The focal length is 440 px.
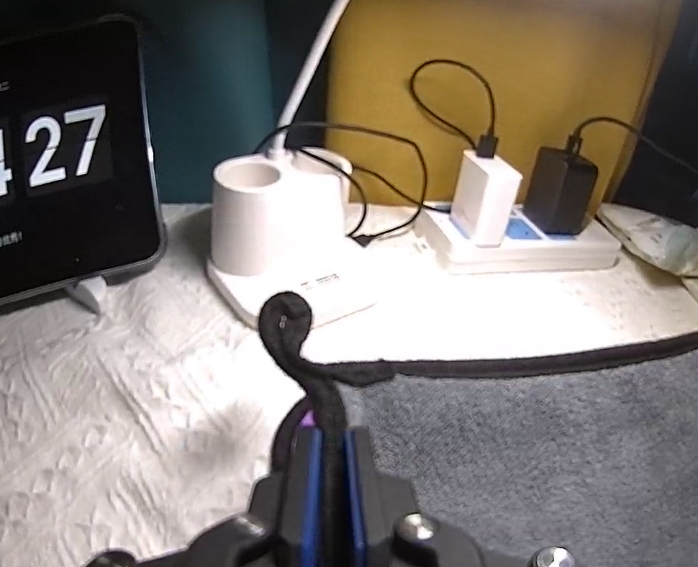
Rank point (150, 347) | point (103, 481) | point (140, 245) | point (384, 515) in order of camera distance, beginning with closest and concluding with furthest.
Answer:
point (384, 515) < point (103, 481) < point (150, 347) < point (140, 245)

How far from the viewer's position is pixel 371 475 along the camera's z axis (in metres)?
0.088

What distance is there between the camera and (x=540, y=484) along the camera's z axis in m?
0.130

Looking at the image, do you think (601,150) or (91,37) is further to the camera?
(601,150)

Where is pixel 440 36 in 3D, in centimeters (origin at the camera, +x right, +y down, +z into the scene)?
(6.9, -18.7, 29.0)

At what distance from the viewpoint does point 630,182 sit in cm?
42.9

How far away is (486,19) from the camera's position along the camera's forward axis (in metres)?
0.278

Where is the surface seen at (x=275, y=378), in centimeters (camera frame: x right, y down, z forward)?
(-3.7, 4.8, 22.0)

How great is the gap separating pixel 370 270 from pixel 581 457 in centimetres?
19.3

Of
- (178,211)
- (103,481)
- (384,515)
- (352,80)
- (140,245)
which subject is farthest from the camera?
(178,211)

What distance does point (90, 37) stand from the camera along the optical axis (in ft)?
0.750

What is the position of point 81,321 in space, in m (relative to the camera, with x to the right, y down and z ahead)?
(-0.162, 0.019, 0.232)

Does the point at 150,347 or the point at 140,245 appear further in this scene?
the point at 140,245

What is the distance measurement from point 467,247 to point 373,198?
0.101 meters

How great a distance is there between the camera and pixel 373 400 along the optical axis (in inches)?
5.61

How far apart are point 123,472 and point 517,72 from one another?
0.373 metres

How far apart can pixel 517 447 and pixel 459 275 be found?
0.193 metres

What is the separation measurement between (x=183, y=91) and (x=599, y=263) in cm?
37.5

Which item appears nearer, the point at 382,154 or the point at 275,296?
the point at 275,296

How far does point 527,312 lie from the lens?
0.965ft

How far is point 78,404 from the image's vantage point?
0.604ft

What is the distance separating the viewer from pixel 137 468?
16.4 cm

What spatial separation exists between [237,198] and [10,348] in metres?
0.166
